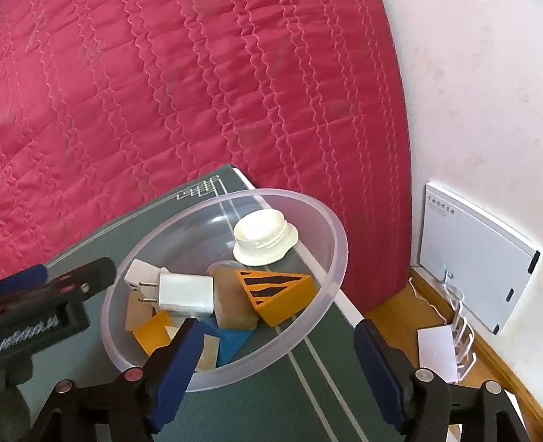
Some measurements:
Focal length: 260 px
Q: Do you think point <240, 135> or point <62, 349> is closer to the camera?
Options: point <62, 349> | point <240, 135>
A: point <62, 349>
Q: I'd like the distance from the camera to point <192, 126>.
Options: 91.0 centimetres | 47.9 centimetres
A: 47.9 centimetres
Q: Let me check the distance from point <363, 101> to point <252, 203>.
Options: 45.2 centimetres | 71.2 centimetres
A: 45.2 centimetres
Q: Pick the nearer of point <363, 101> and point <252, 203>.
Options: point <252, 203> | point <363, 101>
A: point <252, 203>
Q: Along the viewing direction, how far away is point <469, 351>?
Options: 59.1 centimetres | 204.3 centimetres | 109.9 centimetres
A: 59.1 centimetres
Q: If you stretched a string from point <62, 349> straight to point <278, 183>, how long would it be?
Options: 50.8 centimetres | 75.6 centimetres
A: 50.8 centimetres
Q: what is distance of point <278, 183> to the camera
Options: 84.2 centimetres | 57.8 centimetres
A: 57.8 centimetres
